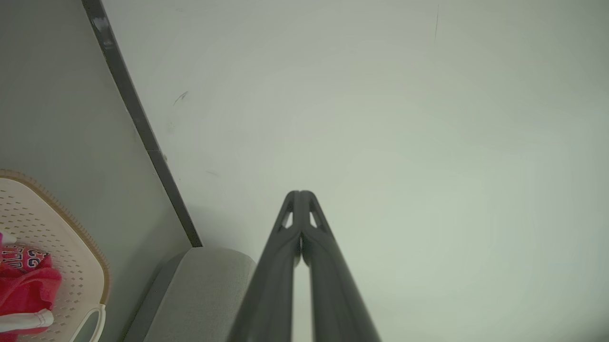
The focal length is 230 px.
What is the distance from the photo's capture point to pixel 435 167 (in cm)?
52.1

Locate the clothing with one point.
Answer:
(24, 280)

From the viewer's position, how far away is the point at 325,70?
0.432 metres

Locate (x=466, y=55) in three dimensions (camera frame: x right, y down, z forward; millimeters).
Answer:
(303, -238, 418)

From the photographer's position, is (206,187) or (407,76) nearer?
(407,76)

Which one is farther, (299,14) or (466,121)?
(466,121)

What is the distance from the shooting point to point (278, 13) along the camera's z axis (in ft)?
1.301

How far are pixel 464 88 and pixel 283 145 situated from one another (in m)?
0.381

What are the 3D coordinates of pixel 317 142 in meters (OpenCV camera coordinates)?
(0.028, -0.086, 0.499)

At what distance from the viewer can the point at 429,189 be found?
0.551m

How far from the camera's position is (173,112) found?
50.6 centimetres

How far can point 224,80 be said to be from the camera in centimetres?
45.8

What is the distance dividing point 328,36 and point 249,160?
303 millimetres

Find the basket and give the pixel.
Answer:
(72, 266)

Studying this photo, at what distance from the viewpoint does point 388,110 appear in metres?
0.466

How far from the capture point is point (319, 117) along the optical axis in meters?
0.472

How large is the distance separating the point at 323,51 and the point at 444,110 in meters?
0.268

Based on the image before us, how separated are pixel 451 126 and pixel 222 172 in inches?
20.67

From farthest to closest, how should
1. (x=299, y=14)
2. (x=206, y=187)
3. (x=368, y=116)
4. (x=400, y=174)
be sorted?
(x=206, y=187) > (x=400, y=174) > (x=368, y=116) > (x=299, y=14)
